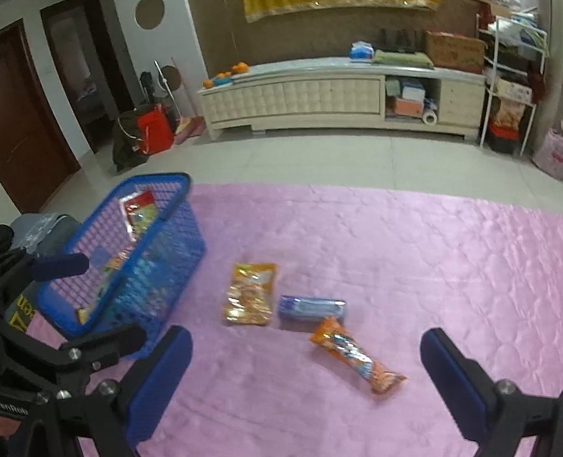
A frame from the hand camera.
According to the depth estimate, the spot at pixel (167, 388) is 8.1 centimetres from the camera.
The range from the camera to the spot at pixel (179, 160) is 171.5 centimetres.
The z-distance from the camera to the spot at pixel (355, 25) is 130.7 centimetres.
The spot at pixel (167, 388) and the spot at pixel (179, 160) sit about 183.1 centimetres from each other.
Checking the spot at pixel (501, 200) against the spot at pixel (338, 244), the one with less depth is the spot at pixel (338, 244).
